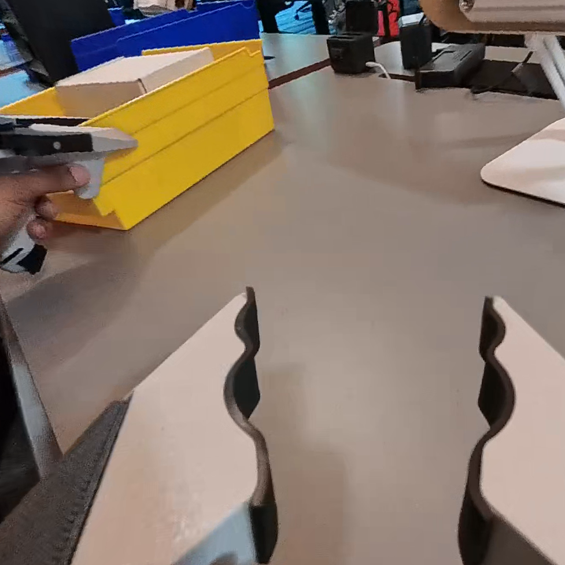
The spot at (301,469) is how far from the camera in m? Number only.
0.224
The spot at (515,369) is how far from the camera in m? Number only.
0.090
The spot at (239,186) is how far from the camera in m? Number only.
0.536
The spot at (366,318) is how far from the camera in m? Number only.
0.301
